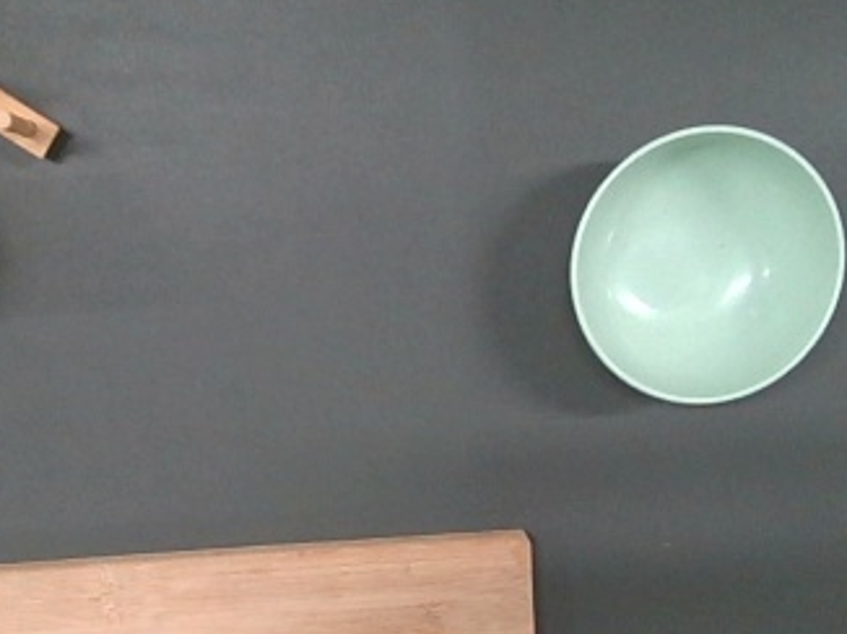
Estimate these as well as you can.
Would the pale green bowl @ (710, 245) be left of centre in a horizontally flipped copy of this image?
Yes.

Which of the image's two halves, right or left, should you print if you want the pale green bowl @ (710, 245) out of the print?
Left.

